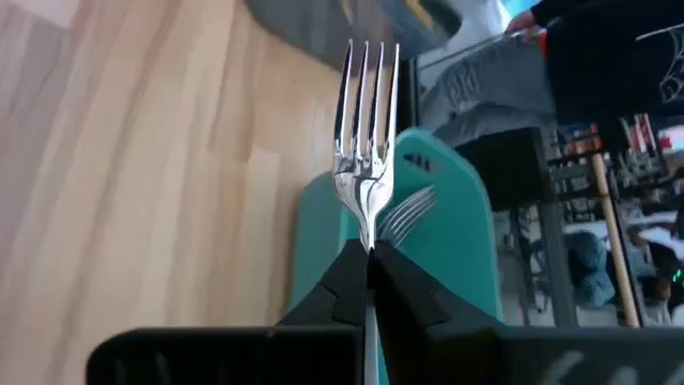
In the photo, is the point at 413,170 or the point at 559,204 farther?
the point at 559,204

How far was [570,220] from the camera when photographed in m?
2.227

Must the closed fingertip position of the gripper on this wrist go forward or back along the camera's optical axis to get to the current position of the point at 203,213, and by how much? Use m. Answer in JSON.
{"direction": "forward", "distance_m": 0.071}

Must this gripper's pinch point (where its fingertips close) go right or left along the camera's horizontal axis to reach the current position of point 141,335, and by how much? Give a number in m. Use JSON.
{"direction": "left", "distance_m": 0.030}

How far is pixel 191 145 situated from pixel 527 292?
2.999 meters

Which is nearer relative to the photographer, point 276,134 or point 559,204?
point 276,134

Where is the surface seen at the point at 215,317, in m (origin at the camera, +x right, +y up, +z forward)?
(-0.063, -0.062, 0.174)

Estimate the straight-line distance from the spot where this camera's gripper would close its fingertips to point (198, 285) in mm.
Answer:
105

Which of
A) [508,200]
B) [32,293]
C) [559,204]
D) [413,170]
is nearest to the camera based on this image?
[32,293]

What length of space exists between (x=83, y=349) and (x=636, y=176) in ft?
9.906

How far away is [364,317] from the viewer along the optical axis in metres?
0.063

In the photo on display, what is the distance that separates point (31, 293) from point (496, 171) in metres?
2.236

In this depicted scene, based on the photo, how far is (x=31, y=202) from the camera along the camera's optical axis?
13.0cm

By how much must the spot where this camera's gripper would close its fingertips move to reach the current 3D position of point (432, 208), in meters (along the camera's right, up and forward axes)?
(0.062, 0.008, 0.165)

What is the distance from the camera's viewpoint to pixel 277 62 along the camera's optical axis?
23.9cm

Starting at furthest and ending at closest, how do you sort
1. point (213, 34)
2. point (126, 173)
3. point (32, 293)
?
point (213, 34), point (126, 173), point (32, 293)

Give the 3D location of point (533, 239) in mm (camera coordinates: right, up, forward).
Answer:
(1447, -334, 2577)

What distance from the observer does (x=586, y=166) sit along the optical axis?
2.191 m

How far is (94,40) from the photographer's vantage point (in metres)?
0.157

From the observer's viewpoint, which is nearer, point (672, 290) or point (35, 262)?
point (35, 262)

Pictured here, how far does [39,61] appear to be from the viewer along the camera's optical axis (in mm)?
140

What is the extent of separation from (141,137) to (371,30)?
162mm

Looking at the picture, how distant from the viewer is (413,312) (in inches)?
2.58

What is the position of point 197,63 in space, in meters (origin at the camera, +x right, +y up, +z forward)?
(-0.081, 0.073, 0.193)

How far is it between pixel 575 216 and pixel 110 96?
8.585 ft

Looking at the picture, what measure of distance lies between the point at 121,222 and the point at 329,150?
14.9cm

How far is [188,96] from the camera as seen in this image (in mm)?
186
